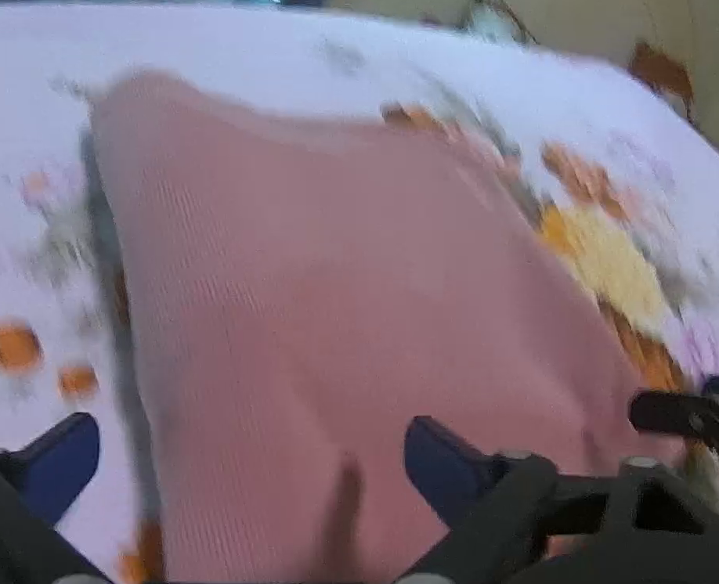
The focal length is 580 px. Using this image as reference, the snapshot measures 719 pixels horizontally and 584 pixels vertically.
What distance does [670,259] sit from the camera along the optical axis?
45.6 cm

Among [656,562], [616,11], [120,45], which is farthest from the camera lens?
[616,11]

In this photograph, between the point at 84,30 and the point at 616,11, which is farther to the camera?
the point at 616,11

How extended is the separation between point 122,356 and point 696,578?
0.201 metres

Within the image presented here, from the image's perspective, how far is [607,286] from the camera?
0.389 metres

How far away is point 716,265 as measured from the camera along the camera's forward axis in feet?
1.606

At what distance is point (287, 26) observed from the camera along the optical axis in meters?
0.505

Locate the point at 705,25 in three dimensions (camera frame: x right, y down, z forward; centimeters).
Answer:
(149.2, -106.3, 192.7)

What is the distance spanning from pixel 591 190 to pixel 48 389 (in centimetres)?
45.8

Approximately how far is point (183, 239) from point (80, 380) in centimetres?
6.5

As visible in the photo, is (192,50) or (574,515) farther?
(192,50)

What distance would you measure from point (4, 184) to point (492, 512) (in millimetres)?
274

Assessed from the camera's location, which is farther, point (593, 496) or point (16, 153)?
point (16, 153)

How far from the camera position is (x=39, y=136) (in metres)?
0.288

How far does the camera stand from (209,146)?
0.778 ft

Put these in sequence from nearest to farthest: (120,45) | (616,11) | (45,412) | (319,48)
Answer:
(45,412) → (120,45) → (319,48) → (616,11)

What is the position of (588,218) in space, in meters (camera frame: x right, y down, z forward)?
(0.188, -0.057, 0.446)

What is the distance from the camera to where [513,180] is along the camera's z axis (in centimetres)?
44.5

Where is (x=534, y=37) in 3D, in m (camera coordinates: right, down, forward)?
(0.572, -0.776, 1.643)

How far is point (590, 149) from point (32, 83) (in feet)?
1.682

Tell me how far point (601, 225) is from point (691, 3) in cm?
208.5

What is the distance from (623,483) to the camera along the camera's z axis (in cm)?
8.8

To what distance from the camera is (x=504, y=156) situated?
1.533 feet
